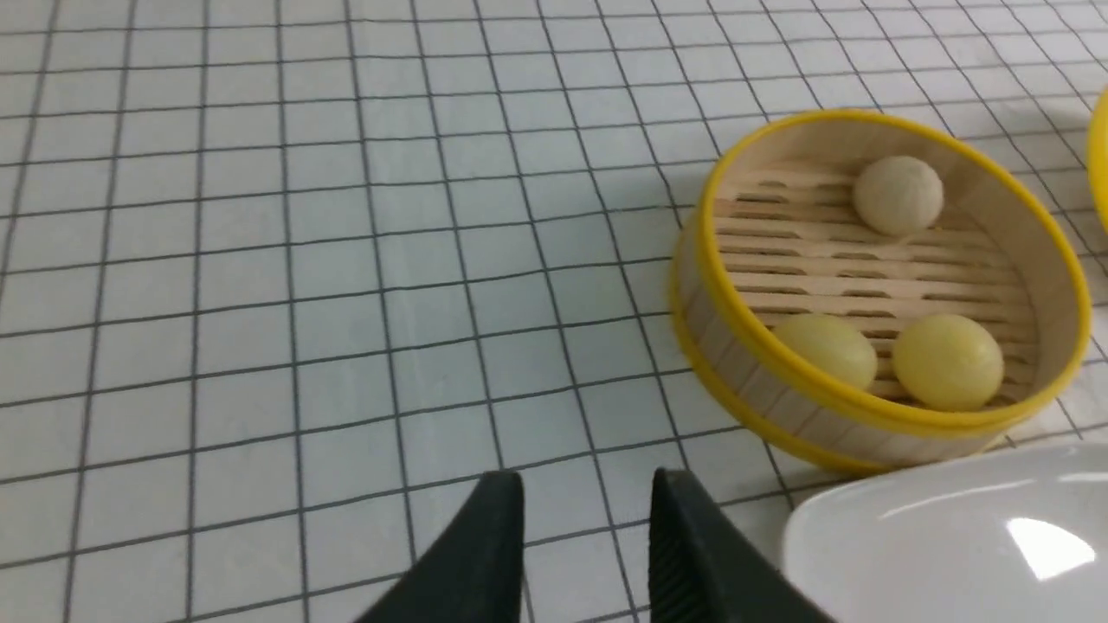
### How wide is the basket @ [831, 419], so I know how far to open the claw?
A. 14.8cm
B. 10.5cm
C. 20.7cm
C

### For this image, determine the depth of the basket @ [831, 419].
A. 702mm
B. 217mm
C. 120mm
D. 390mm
D

